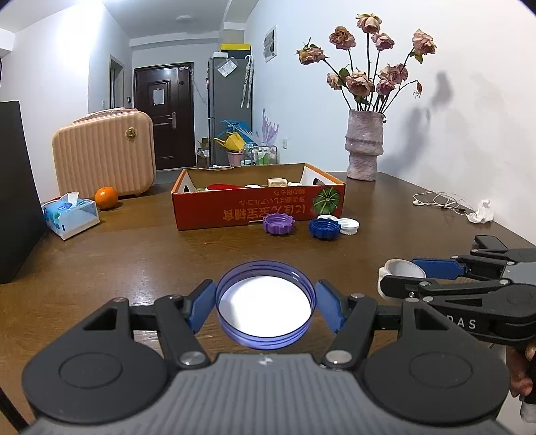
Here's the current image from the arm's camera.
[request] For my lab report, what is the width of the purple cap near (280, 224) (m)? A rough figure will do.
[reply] about 0.05 m
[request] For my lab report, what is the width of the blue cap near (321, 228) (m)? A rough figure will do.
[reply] about 0.05 m
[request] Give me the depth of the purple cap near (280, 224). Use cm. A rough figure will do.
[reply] about 42 cm
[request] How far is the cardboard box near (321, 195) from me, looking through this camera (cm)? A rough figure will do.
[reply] about 46 cm
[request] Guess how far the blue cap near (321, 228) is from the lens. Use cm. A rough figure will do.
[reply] about 41 cm
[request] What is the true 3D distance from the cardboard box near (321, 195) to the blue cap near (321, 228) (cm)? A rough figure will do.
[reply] about 8 cm
